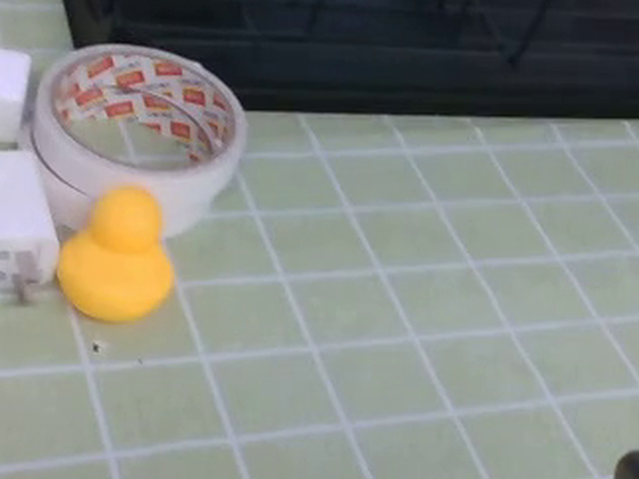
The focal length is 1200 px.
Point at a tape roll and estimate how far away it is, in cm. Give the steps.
Pixel: (159, 92)
Edge pixels: (23, 130), (244, 149)
Apparent size = √((244 - 23)² + (149 - 130)²) = 222 px
Real size ≈ 9.6 cm
Distance from the camera = focal length × real size / apparent size = 1200 × 9.6 / 222 = 51.9 cm
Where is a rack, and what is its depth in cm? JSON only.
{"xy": [572, 8], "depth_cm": 74.3}
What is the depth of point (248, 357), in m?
0.487
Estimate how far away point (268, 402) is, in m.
0.472
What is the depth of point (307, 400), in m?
0.478
